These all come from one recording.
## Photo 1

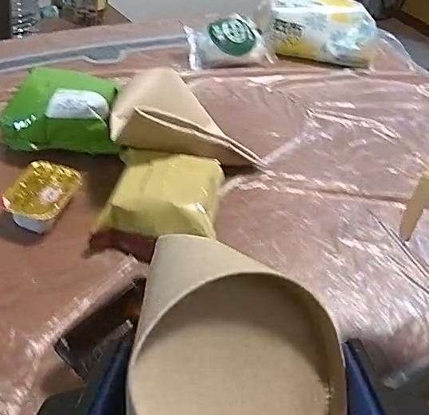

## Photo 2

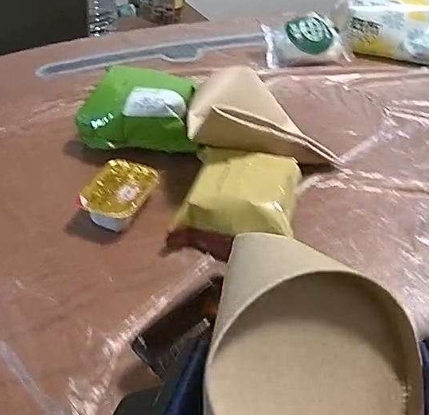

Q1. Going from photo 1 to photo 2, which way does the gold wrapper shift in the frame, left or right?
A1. right

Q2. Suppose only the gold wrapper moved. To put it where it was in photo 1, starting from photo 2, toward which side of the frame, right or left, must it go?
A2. left

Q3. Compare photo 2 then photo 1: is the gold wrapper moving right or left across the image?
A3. left

